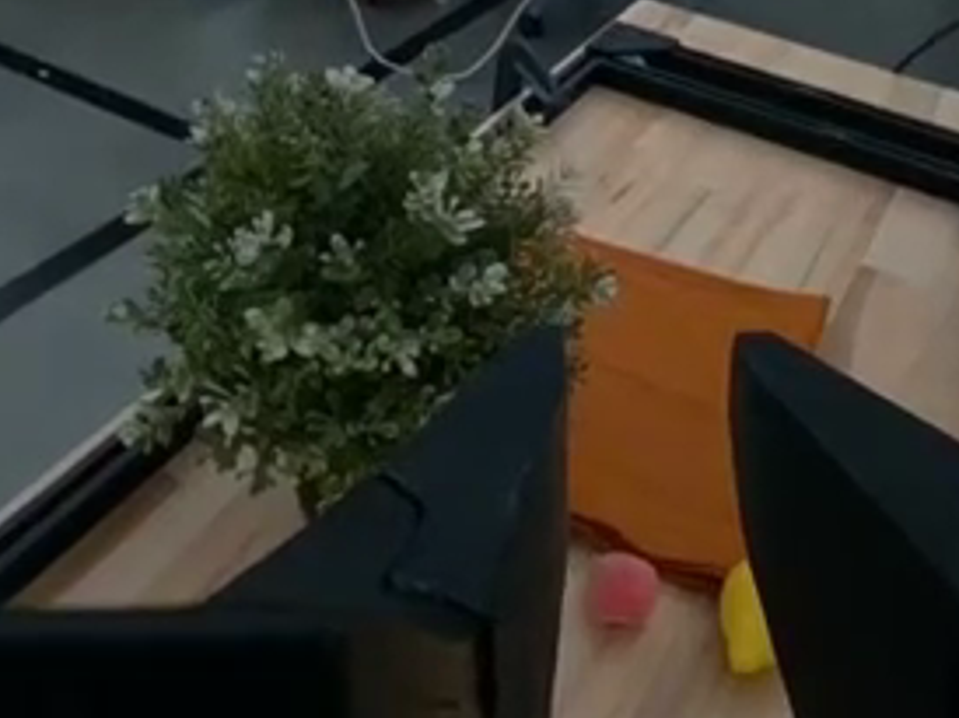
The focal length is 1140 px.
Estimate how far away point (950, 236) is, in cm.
78.9
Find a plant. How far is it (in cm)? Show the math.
Position in the image: (358, 253)
Edge pixels: (140, 397), (516, 117)
Span in pixels = √((516 - 140)² + (397 - 117)²) = 469 px
True span ≈ 18.0 cm
Distance from the camera = focal length × true span / span in pixels = 1140 × 18.0 / 469 = 43.8 cm
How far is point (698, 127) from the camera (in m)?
0.884
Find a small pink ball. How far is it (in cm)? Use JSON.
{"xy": [624, 579], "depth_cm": 49.2}
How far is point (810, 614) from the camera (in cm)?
8.4
